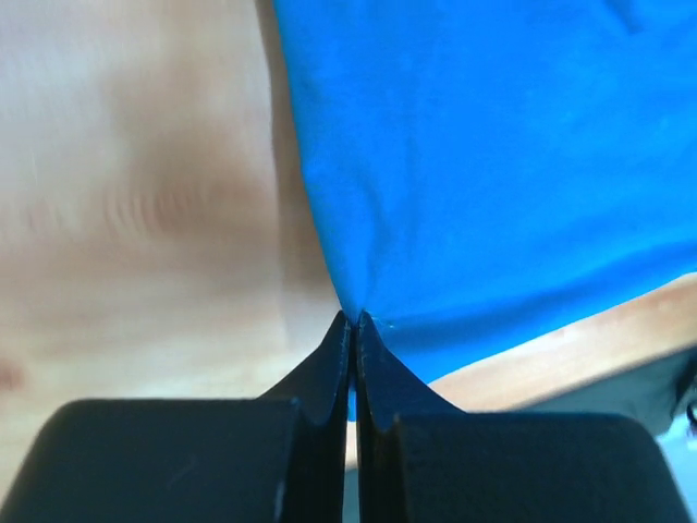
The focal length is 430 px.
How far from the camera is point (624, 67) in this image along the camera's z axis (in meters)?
0.156

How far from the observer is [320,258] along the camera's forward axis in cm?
15.9

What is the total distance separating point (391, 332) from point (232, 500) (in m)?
0.135

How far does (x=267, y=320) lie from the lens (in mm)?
165

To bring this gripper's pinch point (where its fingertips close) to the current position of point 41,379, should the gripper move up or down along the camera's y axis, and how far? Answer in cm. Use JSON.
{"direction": "down", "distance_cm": 1.9}

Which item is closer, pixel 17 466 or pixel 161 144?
pixel 161 144

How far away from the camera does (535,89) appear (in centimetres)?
14.6

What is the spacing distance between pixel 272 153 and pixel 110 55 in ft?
0.158

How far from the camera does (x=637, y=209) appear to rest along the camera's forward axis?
0.194 metres

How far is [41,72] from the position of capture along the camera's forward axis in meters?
0.102

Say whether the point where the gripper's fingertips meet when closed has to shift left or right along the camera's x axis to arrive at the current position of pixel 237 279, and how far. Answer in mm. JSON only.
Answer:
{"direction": "left", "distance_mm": 41}

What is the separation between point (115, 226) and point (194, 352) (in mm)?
57

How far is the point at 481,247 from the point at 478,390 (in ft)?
0.376

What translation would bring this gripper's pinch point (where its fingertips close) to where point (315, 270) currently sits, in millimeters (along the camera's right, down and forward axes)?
(-14, -18, 12)

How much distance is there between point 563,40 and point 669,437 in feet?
1.379

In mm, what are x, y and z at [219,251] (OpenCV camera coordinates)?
(-46, -5, 143)

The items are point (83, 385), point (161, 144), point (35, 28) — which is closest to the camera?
point (35, 28)

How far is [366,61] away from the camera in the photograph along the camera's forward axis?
0.398 ft

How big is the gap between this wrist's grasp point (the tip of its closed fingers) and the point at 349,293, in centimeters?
1.1

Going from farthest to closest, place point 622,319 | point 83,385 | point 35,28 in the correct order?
point 622,319 > point 83,385 > point 35,28

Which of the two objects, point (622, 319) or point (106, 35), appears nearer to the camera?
point (106, 35)

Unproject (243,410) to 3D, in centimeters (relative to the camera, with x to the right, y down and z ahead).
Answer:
(-0.9, 1.1, 3.3)

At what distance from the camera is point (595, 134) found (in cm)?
16.7

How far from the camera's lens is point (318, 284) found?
16.5 cm

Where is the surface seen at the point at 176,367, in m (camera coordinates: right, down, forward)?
(-0.068, 0.039, 0.160)

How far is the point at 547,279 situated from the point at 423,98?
0.103 m

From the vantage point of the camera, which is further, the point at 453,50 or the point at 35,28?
the point at 453,50
